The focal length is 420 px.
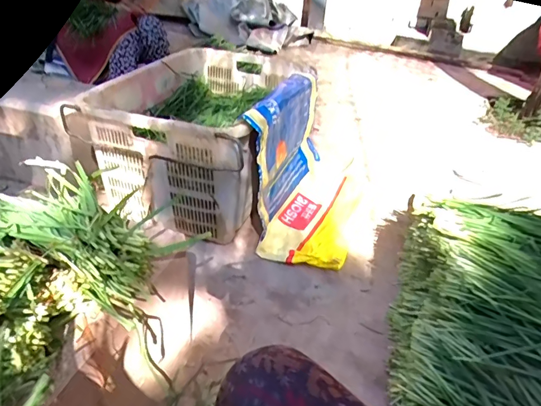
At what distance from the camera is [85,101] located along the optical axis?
3.417 feet

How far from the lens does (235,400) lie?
1.343 feet

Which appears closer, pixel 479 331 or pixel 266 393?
pixel 266 393

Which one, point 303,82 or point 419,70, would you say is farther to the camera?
point 419,70

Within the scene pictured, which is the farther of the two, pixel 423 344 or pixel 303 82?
pixel 303 82

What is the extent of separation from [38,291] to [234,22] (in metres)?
2.44

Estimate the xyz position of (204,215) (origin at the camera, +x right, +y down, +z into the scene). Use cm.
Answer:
(-17.6, 3.3, 112.8)

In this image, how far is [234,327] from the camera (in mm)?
966

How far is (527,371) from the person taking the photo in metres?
0.68

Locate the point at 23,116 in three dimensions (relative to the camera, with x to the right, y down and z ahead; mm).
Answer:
(-708, -247, 1214)

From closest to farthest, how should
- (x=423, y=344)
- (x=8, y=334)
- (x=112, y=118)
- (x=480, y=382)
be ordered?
(x=8, y=334) → (x=480, y=382) → (x=423, y=344) → (x=112, y=118)

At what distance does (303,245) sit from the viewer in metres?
1.18

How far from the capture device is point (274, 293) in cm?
106.1

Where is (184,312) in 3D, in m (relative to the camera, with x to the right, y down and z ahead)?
(-0.165, 0.209, 0.810)

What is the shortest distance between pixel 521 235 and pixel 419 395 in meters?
0.45

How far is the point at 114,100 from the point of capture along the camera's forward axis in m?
1.17

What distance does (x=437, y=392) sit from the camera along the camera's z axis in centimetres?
71.7

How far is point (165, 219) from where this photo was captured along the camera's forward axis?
1174mm

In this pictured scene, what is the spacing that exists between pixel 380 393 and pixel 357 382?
0.05m

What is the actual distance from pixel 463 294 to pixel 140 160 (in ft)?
2.58

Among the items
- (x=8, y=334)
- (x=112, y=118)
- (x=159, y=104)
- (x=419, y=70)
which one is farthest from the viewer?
(x=419, y=70)

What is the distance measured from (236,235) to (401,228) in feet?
1.64

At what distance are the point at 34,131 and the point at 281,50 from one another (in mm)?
1632
